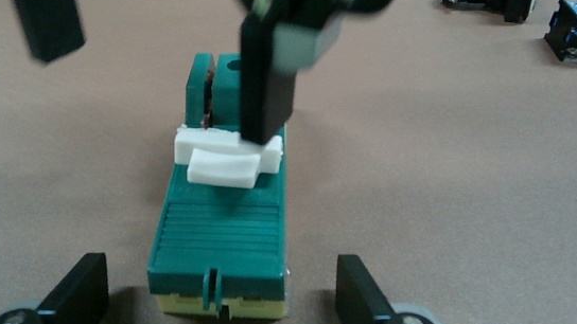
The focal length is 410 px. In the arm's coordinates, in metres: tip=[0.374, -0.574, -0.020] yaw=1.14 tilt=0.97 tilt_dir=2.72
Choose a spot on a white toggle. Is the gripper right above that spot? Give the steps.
White toggle: pixel (227, 160)
Spot straight below the gripper: (222, 279)
Gap right in the picture ≈ 0.006 m
Gap up in the picture ≈ 0.014 m
Picture right, in the arm's axes = (cos(yaw), sin(yaw)) = (cos(1.14), sin(1.14)) = (0.418, 0.909)
Picture up, in the arm's axes = (-sin(yaw), cos(yaw)) = (-0.909, 0.418)
Move = gap right * picture right + gap up * picture up = 0.006 * (0.418, 0.909) + 0.014 * (-0.909, 0.418) = (-0.010, 0.011) m
Goal = tip + move = (0.374, -0.574) + (-0.010, 0.011) = (0.364, -0.563) m
Length of the move = sqrt((-0.010)^2 + 0.011^2) = 0.015 m
Lined up (within 0.02 m)? 0.015 < 0.02, so yes
